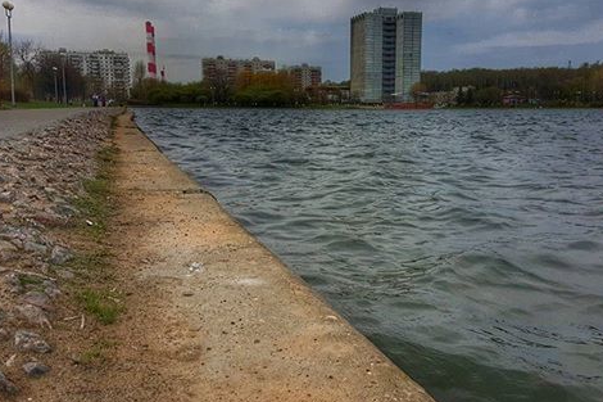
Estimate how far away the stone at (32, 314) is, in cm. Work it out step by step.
Endpoints: (18, 309), (48, 319)
True size ~ 16.4 cm
Size in the image = sqrt((48 - 18)**2 + (319 - 309)**2) = 32 px
Focal length ~ 610 px
Distance = focal length * true size / size in the image = 610 * 16.4 / 32 = 312.6 cm
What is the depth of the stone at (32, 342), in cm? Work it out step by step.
Endpoints: (13, 338), (50, 346)
True size ~ 17.4 cm
Size in the image = sqrt((50 - 13)**2 + (346 - 338)**2) = 38 px
Distance = focal length * true size / size in the image = 610 * 17.4 / 38 = 279.3 cm
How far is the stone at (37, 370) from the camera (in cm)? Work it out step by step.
Endpoints: (22, 368), (48, 368)
True size ~ 11.3 cm
Size in the image = 48 - 22 = 26 px
Distance = focal length * true size / size in the image = 610 * 11.3 / 26 = 265.1 cm
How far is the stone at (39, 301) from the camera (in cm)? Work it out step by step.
Endpoints: (23, 295), (51, 306)
True size ~ 16.6 cm
Size in the image = sqrt((51 - 23)**2 + (306 - 295)**2) = 30 px
Distance = focal length * true size / size in the image = 610 * 16.6 / 30 = 337.5 cm
